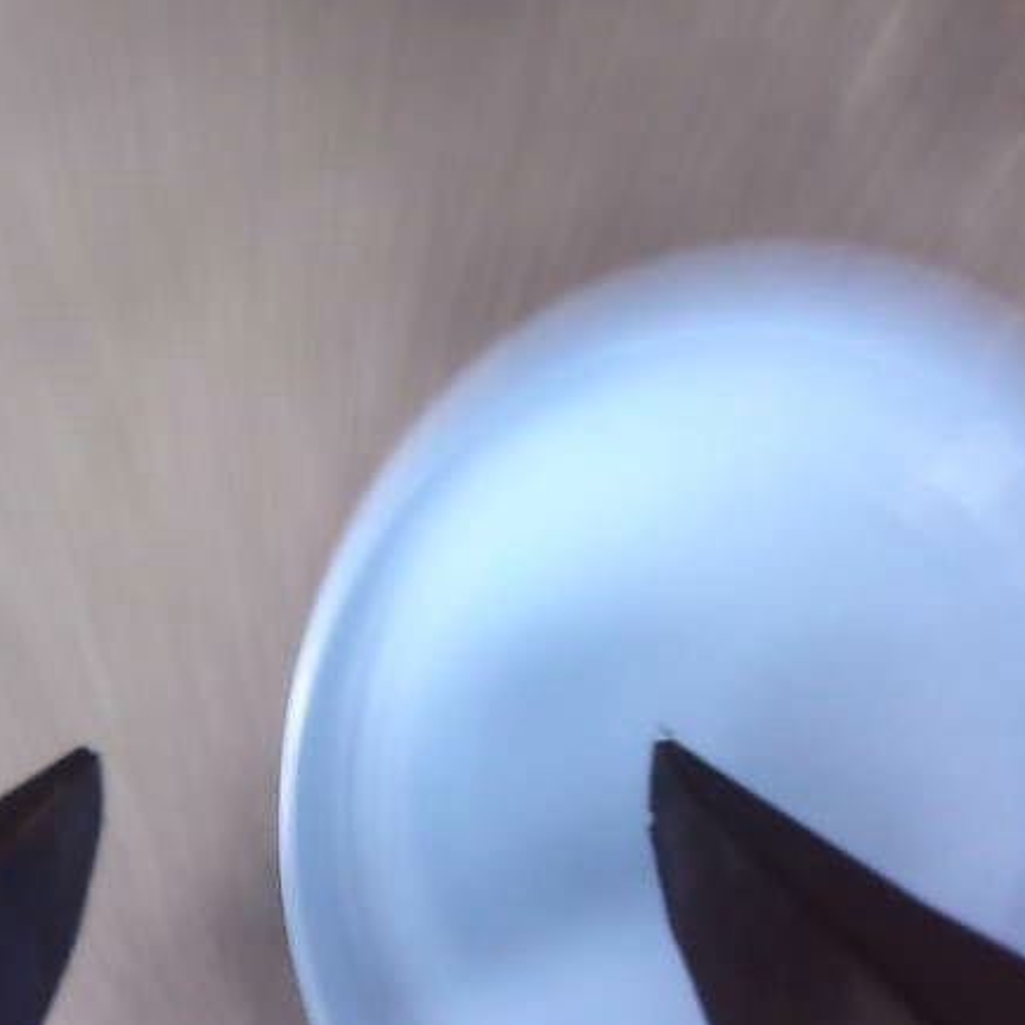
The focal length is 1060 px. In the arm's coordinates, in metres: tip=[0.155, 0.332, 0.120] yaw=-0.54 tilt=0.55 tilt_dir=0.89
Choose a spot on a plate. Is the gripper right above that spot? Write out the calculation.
Plate: pixel (712, 671)
Spot straight below the gripper: (341, 754)
Gap right in the picture: about 0.076 m
Gap up in the picture: about 0.017 m
Picture right, in the arm's axes = (cos(yaw), sin(yaw)) = (cos(-0.54), sin(-0.54)) = (0.858, -0.514)
Picture up, in the arm's axes = (-sin(yaw), cos(yaw)) = (0.514, 0.858)
Move = gap right * picture right + gap up * picture up = 0.076 * (0.858, -0.514) + 0.017 * (0.514, 0.858) = (0.074, -0.024) m
New position = tip + move = (0.155, 0.332) + (0.074, -0.024) = (0.229, 0.308) m
Length of the move = sqrt(0.074^2 + (-0.024)^2) = 0.078 m
Lined up (within 0.02 m)? 0.078 >= 0.02, so no
